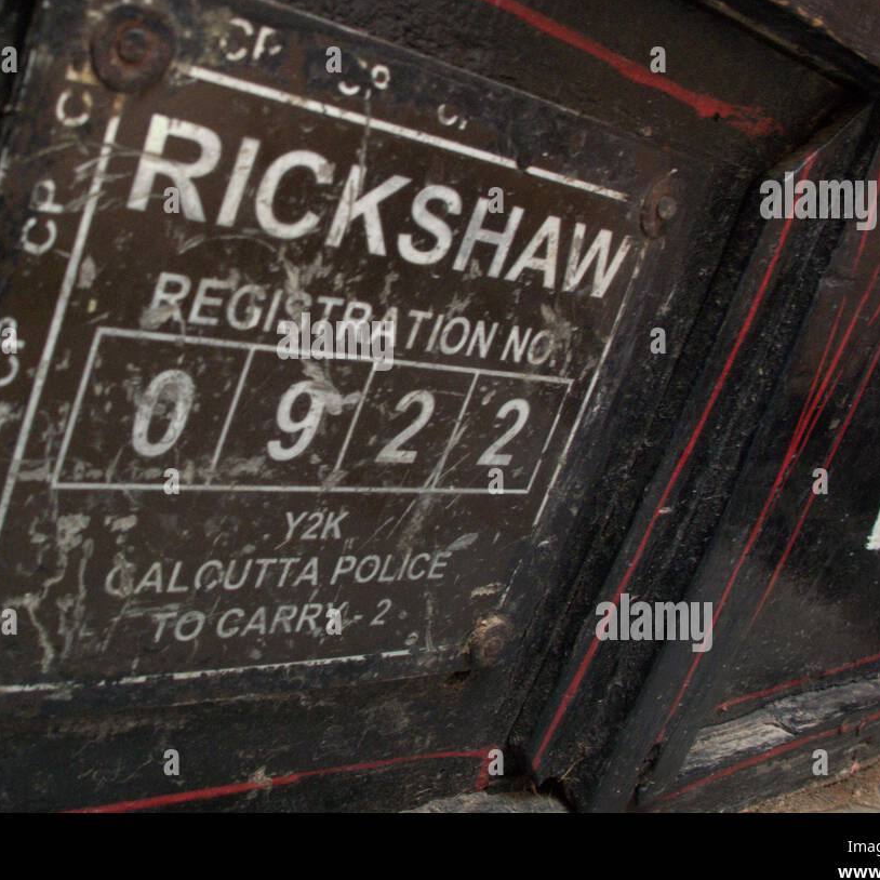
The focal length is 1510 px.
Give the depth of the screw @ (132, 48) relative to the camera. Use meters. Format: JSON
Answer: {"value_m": 0.234}
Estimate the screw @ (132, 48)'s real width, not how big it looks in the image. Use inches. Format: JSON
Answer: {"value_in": 0.5}
